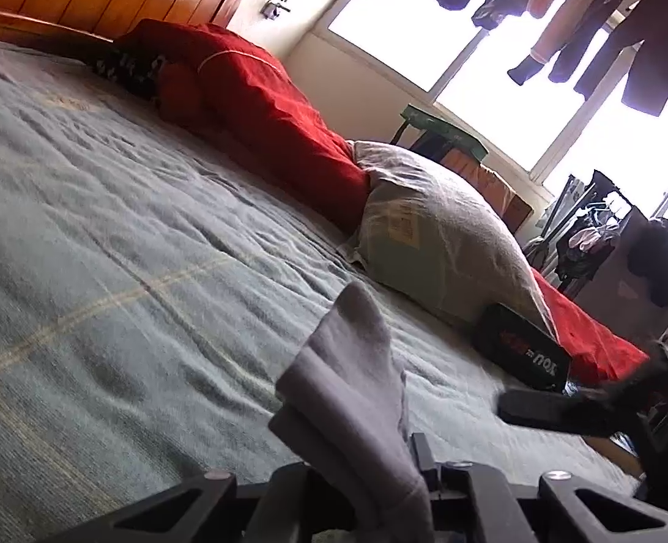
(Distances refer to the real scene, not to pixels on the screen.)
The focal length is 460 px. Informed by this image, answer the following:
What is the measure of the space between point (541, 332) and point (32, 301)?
751 millimetres

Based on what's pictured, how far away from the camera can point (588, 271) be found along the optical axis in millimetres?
1798

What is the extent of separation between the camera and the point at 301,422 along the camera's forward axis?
0.273 ft

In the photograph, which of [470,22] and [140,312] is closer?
[140,312]

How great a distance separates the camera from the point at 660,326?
183.7 cm

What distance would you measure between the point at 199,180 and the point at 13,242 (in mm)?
371

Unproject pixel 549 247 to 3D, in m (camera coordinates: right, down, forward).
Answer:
(1.060, -0.144, 2.096)

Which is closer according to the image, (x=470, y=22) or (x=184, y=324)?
(x=184, y=324)

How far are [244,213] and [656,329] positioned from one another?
215.1 centimetres

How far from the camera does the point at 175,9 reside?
1.05 metres

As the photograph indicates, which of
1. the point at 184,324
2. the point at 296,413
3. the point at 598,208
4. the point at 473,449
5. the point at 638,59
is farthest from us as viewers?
the point at 598,208

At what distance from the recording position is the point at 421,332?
60.2 cm

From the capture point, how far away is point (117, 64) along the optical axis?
0.86 m

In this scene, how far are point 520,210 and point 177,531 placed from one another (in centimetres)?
210.6

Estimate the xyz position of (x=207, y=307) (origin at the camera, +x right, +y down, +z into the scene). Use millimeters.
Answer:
(-86, 23, 302)

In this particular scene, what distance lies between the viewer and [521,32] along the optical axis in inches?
88.67

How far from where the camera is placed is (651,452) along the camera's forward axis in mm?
156

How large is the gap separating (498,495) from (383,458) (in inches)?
0.96

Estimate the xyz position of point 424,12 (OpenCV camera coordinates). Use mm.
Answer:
(472, -1546, 2351)

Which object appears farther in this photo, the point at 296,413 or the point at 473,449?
the point at 473,449

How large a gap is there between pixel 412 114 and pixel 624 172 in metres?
1.45

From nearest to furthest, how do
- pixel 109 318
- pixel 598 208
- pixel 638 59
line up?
pixel 109 318 < pixel 638 59 < pixel 598 208

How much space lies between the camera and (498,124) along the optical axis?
96.75 inches
